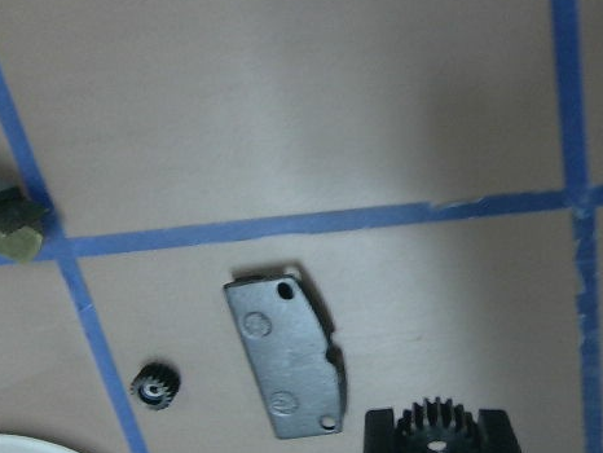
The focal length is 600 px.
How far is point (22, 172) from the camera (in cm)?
27.2
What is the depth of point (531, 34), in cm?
23.2
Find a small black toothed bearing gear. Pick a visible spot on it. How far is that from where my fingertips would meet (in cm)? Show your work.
Where the fingertips would meet: at (435, 446), depth ~ 16.0 cm
Small black toothed bearing gear: at (157, 383), depth ~ 29.8 cm
Ahead = object depth - fingertip depth = 29.8 - 16.0 = 13.8 cm
Right of the fingertips ~ -12.7 cm
Down from the fingertips ~ 1.8 cm
Total distance = sqrt(ahead**2 + right**2 + down**2) = sqrt(13.8**2 + (-12.7)**2 + 1.8**2) = 18.8 cm
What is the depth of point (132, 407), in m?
0.318
